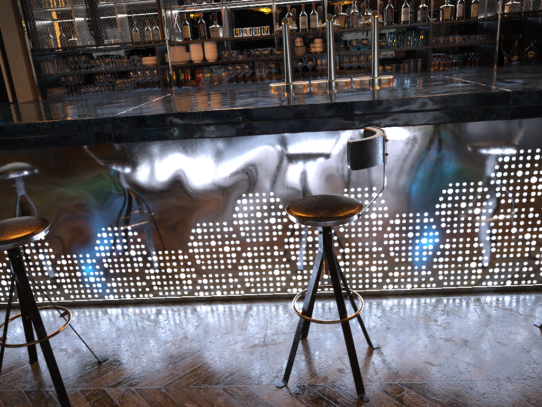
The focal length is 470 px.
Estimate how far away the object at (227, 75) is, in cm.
556.5
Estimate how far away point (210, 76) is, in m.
5.538
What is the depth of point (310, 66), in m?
5.212
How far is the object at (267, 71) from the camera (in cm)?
552.0
